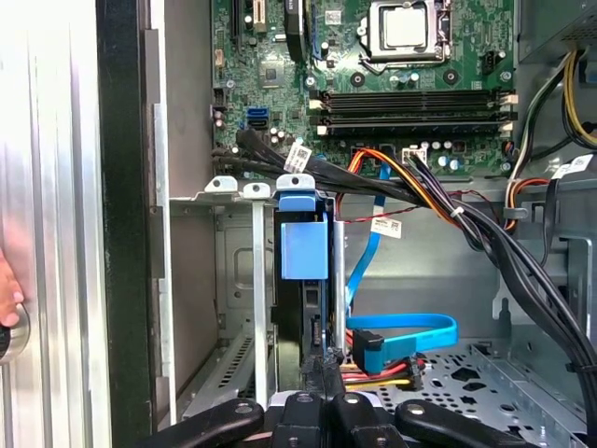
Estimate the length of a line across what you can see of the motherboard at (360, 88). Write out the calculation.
Actual size ≈ 24.1 cm
Endpoints: (214, 88), (513, 88)
Size in pixels = 513 − 214 = 299 px
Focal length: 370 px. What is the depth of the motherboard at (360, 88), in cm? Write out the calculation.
Depth = focal length × actual size ÷ size in pixels = 370 × 24.1 ÷ 299 = 29.8 cm
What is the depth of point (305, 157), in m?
0.23
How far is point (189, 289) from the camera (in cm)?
25.5
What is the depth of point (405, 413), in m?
0.11
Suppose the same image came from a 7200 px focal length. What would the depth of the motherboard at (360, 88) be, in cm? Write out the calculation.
Depth = focal length × actual size ÷ size in pixels = 7200 × 24.1 ÷ 299 = 580.3 cm
